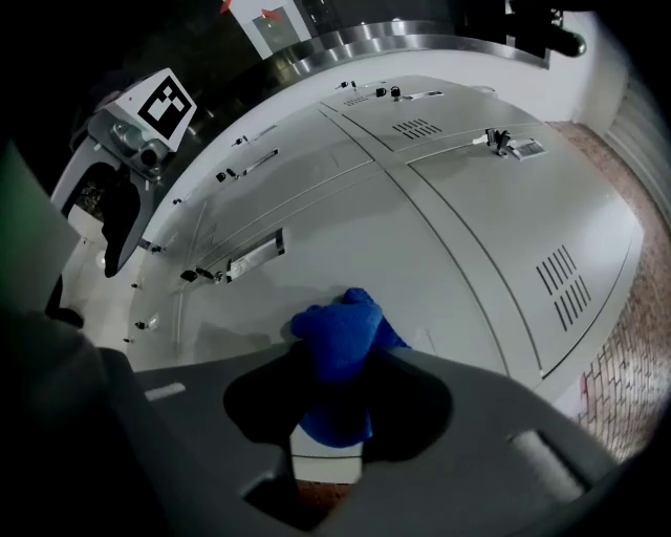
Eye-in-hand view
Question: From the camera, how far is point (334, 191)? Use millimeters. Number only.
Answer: 189

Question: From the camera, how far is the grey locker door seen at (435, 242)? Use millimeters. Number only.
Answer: 124

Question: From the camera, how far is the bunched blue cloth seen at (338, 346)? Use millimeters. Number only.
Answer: 78

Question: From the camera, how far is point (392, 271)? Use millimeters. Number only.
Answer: 128

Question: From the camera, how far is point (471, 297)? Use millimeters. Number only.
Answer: 98

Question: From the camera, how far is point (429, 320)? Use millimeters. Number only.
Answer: 104

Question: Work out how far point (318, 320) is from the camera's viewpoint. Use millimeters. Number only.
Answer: 87

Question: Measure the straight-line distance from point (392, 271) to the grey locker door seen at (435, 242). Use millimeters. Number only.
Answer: 46

